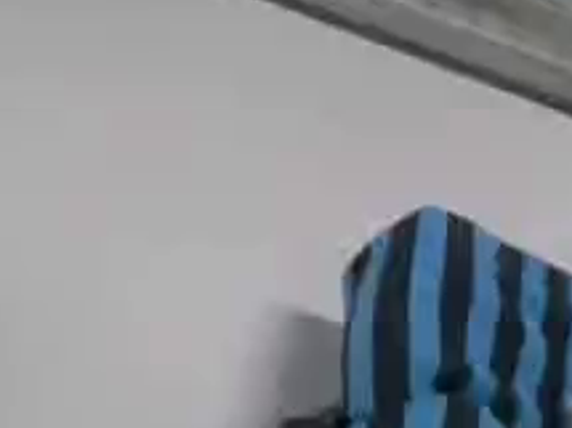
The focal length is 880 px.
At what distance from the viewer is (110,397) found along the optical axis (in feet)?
0.662

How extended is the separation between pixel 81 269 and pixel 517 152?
24.1 cm

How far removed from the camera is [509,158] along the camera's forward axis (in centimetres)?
40.5

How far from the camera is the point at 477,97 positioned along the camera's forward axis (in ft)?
1.537

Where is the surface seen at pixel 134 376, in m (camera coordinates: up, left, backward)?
(-0.038, 0.034, -0.210)

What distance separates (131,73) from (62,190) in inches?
4.03

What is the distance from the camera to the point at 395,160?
362mm

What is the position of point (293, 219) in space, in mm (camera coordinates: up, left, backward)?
(-2, -4, -296)

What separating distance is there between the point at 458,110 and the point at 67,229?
9.57 inches

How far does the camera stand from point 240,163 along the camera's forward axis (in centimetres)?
31.9

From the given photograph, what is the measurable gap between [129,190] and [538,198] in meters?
0.183

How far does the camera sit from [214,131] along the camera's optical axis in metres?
0.335

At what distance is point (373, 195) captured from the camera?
1.080 ft

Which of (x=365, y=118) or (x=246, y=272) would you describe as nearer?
(x=246, y=272)

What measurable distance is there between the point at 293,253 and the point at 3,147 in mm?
94

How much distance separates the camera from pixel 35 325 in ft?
0.709

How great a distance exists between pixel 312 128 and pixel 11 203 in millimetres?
142

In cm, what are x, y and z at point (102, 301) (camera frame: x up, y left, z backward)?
(-2.2, 4.5, -23.1)

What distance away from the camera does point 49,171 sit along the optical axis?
27.8cm
